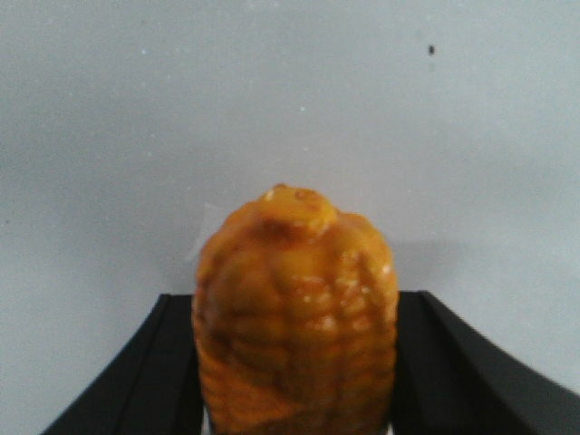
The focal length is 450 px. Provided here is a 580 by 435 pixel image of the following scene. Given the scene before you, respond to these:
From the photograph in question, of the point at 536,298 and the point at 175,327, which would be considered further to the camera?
the point at 536,298

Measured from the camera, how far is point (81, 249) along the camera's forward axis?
0.125 metres

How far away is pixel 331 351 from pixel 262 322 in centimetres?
1.4

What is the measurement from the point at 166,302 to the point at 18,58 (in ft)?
0.226

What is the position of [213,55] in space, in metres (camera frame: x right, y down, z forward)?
(-0.017, -0.036, 0.106)

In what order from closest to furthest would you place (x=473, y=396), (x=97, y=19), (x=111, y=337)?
(x=473, y=396)
(x=97, y=19)
(x=111, y=337)

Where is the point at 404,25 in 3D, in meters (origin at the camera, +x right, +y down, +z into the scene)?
(0.026, -0.041, 0.101)

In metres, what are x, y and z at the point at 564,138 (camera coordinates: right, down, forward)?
(0.066, -0.016, 0.107)

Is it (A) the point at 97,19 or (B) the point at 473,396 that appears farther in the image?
(A) the point at 97,19

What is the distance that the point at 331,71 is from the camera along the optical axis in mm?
105

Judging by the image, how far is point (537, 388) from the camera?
0.074 meters

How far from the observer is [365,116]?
0.354ft

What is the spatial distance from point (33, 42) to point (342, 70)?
0.242ft

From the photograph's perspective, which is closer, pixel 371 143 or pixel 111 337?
pixel 371 143

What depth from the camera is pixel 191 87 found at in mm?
108

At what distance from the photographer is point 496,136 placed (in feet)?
0.353

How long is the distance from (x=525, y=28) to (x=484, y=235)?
50 mm

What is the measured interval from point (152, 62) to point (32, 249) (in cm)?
6.4

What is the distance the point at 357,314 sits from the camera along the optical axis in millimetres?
84

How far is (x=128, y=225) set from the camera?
0.122 meters

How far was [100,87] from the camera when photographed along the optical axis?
11.0 centimetres

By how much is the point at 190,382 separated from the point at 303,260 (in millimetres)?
34

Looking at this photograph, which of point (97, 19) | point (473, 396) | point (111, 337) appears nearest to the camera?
point (473, 396)
